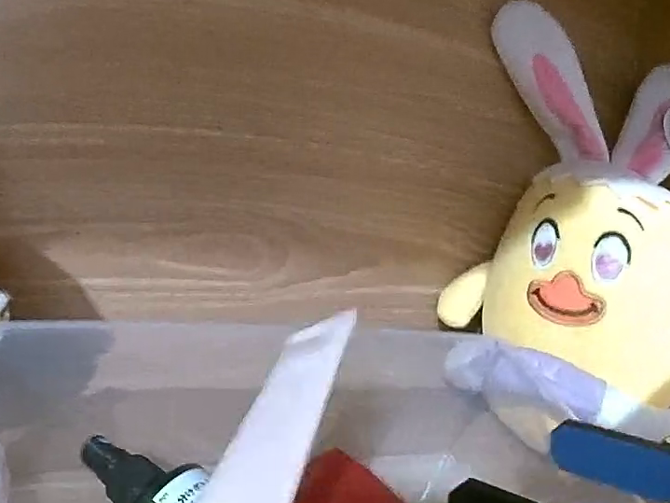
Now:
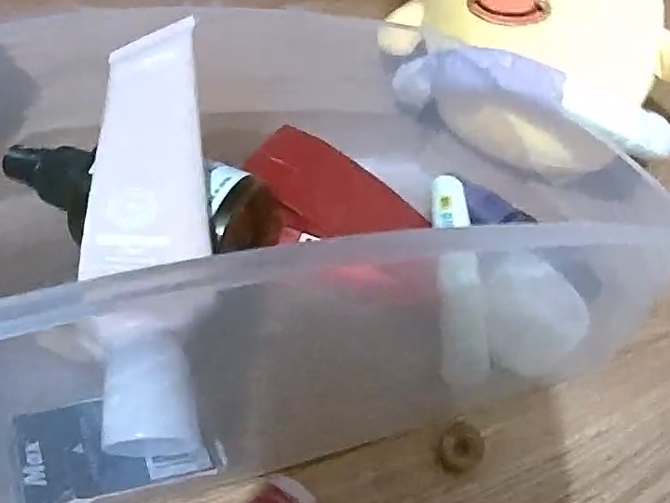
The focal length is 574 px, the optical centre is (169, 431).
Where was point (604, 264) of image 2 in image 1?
out of view
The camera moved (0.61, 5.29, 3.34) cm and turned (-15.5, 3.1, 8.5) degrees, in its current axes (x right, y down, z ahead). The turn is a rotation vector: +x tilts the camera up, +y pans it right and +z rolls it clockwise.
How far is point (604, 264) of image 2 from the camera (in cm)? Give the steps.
In image 1: out of view, so can't triangulate
Estimated depth ≈ 11.1 cm
